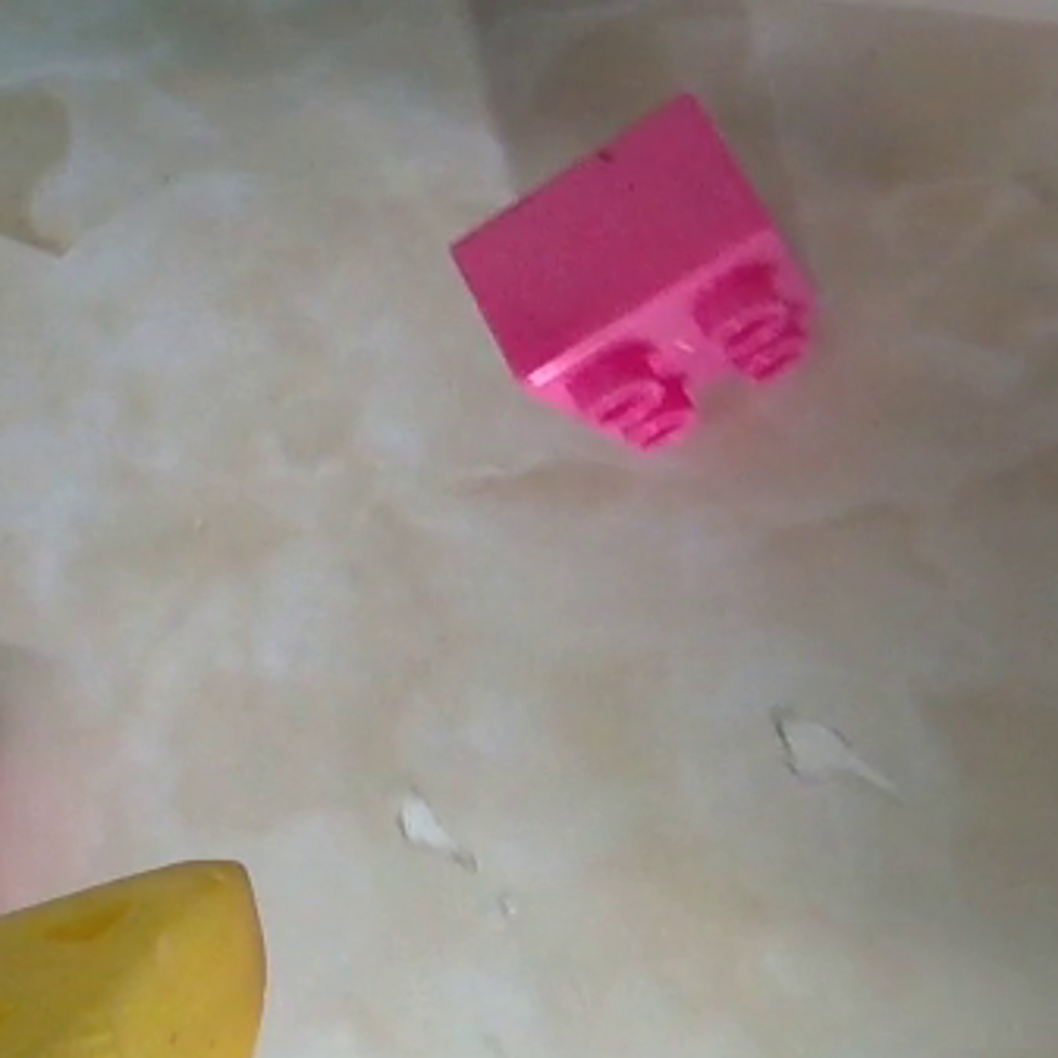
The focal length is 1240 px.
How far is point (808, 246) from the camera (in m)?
0.158
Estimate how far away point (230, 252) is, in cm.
18.0
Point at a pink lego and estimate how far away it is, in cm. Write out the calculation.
Pixel: (638, 280)
Edge pixels: (514, 367), (765, 212)
Span in pixels = √((765 - 514)² + (367 - 212)²) = 295 px
Actual span ≈ 3.1 cm
Depth = focal length · actual span / span in pixels = 1240 · 3.1 / 295 = 13.0 cm
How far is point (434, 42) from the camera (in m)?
0.177
